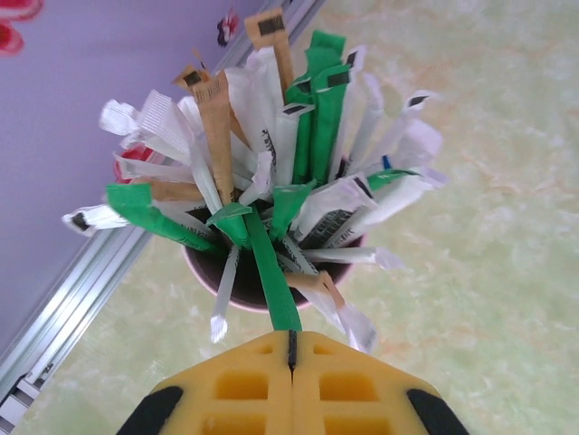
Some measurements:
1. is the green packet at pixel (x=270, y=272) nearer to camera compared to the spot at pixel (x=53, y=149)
Yes.
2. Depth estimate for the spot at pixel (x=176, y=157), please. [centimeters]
About 15.1 centimeters.
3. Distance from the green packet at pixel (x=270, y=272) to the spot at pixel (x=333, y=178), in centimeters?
About 8.2 centimeters.
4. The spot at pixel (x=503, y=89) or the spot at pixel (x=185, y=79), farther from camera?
The spot at pixel (x=503, y=89).
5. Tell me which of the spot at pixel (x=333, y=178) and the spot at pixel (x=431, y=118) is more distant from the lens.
The spot at pixel (x=431, y=118).
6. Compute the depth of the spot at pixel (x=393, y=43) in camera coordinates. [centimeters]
About 37.2 centimeters.
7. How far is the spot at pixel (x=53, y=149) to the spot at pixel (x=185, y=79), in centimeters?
About 17.8 centimeters.
